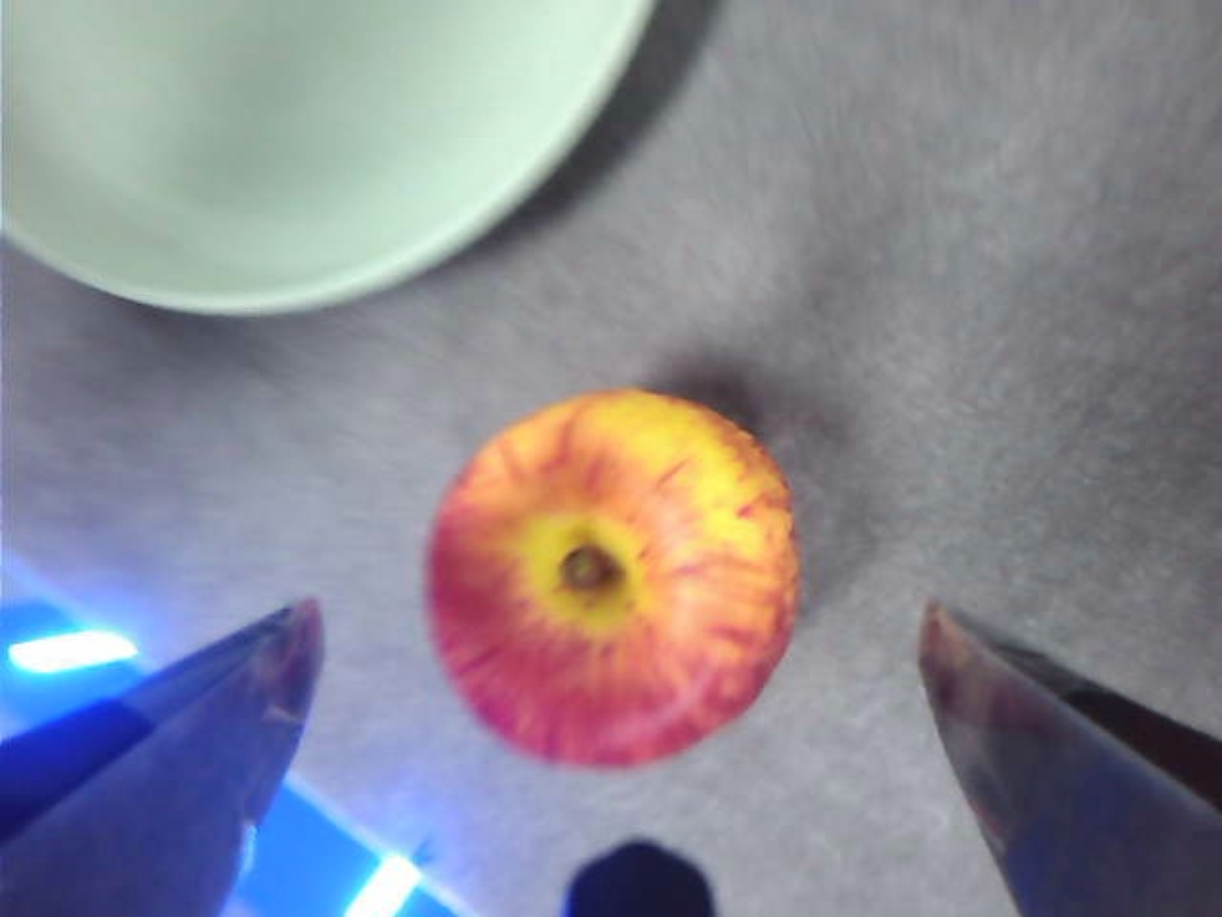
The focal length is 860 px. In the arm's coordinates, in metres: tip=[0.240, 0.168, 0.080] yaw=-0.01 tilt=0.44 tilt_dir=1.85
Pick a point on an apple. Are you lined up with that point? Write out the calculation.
Apple: at (613, 553)
Spot straight below the gripper: (631, 615)
Gap right in the image ≈ -0.003 m
Gap up in the image ≈ 0.010 m
Image right, in the arm's axes = (cos(yaw), sin(yaw)) = (cos(-0.01), sin(-0.01)) = (1.000, -0.010)
Image up, in the arm's axes = (-sin(yaw), cos(yaw)) = (0.010, 1.000)
Move = gap right × image right + gap up × image up = -0.003 × (1.000, -0.010) + 0.010 × (0.010, 1.000) = (-0.003, 0.010) m
New position = tip + move = (0.240, 0.168) + (-0.003, 0.010) = (0.237, 0.178) m
Length of the move = √((-0.003)² + 0.010²) = 0.010 m
Lined up (within 0.02 m)? 0.010 < 0.02, so yes
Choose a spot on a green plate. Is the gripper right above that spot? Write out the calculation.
Green plate: at (218, 153)
Spot straight below the gripper: (631, 615)
Gap right in the image ≈ -0.116 m
Gap up in the image ≈ 0.106 m
Image right, in the arm's axes = (cos(yaw), sin(yaw)) = (cos(-0.01), sin(-0.01)) = (1.000, -0.010)
Image up, in the arm's axes = (-sin(yaw), cos(yaw)) = (0.010, 1.000)
Move = gap right × image right + gap up × image up = -0.116 × (1.000, -0.010) + 0.106 × (0.010, 1.000) = (-0.115, 0.107) m
New position = tip + move = (0.240, 0.168) + (-0.115, 0.107) = (0.125, 0.275) m
Length of the move = √((-0.115)² + 0.107²) = 0.157 m
Lined up (within 0.02 m)? 0.157 ≥ 0.02, so no
